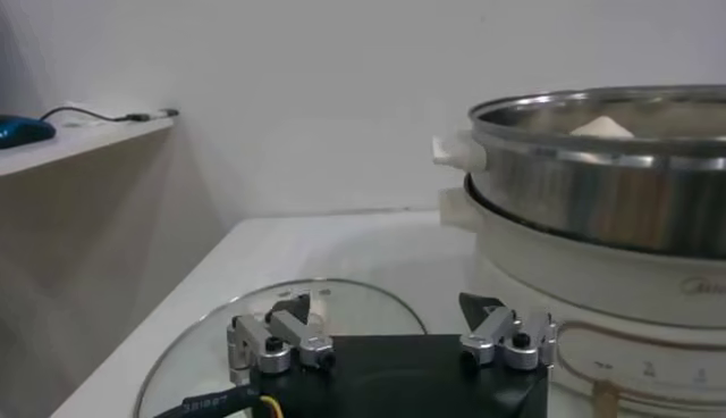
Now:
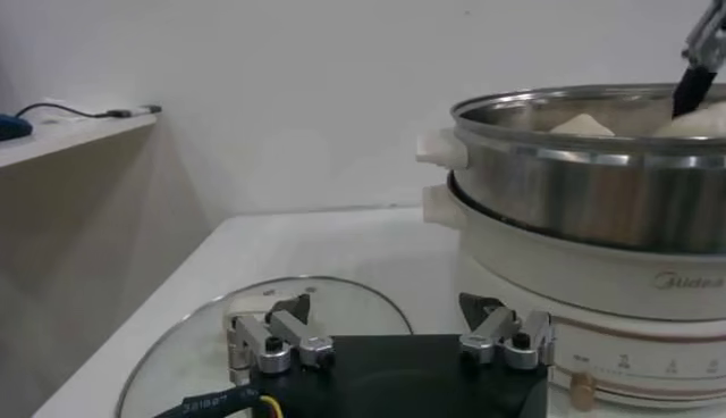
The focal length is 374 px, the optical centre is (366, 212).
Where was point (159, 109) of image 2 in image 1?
[176, 113]
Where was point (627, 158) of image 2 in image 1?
[651, 160]
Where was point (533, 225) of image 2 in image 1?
[554, 228]
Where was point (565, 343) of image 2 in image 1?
[586, 349]
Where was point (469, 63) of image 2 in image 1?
[484, 65]
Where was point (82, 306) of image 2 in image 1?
[100, 306]
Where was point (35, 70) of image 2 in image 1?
[59, 76]
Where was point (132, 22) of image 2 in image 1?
[151, 27]
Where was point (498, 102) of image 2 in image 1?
[517, 105]
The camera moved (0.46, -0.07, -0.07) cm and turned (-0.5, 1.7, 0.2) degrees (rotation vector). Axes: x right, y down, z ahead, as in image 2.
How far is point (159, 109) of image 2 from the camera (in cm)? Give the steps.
Match in image 1: (176, 113)
Lens distortion: small
Without the rotation = (176, 113) rotated by (0.5, -1.7, -0.2) degrees = (161, 109)
Disparity in x = 161 - 159 = 2 px, too small to triangulate
Estimated depth ≈ 66.7 cm
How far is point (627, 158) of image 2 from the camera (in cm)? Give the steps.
Match in image 1: (651, 160)
Lens distortion: small
Without the rotation = (651, 160) rotated by (0.5, -1.7, -0.2) degrees = (634, 157)
Disparity in x = 634 - 627 = 7 px, too small to triangulate
Estimated depth ≈ 21.9 cm
